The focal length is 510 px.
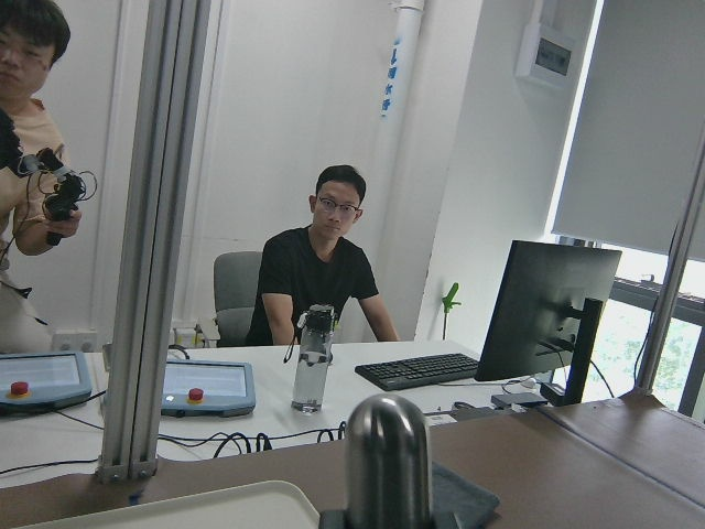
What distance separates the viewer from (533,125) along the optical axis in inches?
104.68

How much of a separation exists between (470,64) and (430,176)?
0.544 meters

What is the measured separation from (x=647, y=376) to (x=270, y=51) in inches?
86.59

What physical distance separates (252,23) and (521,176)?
1.562 meters

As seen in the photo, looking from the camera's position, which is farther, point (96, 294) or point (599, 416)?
point (96, 294)

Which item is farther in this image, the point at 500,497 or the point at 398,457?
the point at 500,497

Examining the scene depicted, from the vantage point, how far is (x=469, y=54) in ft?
7.770

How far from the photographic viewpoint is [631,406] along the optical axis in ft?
3.967

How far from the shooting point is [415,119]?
2629mm

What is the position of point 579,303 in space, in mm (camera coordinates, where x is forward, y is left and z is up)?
(1297, -574, -92)

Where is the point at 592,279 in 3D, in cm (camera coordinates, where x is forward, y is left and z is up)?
(131.1, -61.1, -3.1)

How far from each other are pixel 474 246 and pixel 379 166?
0.644m

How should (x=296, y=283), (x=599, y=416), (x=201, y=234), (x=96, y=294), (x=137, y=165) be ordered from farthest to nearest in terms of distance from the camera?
(x=201, y=234) → (x=96, y=294) → (x=296, y=283) → (x=599, y=416) → (x=137, y=165)

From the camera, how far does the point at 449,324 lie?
8.669ft

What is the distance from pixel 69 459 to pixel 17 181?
964mm

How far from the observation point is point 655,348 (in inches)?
48.94

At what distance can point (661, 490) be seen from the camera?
0.831 meters

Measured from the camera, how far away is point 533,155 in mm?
2703

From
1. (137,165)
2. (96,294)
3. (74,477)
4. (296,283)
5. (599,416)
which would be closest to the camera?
(137,165)

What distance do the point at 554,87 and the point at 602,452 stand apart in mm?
2211

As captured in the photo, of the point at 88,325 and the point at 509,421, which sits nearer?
the point at 509,421

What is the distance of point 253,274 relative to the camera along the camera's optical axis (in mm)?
2257

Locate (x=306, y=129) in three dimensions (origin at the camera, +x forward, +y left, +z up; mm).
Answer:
(2736, 247, 736)
